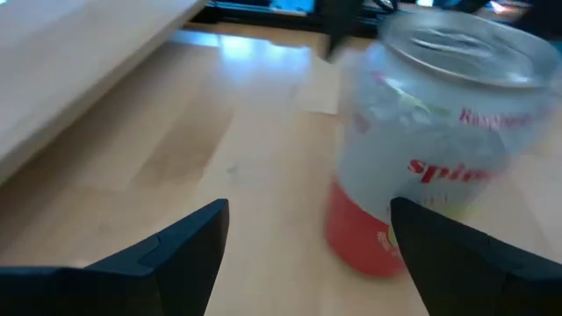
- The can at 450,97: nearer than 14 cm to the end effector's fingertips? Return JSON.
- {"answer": true}
